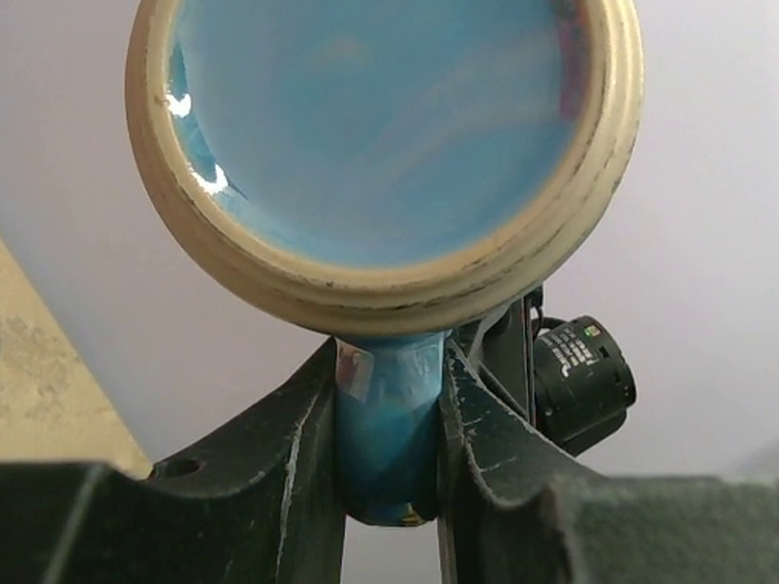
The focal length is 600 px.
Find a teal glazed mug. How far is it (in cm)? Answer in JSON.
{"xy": [382, 73], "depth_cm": 9.6}
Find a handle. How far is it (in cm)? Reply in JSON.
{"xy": [390, 379], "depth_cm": 10.6}
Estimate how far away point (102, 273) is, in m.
0.708
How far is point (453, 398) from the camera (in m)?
0.103
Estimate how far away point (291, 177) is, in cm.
9.4
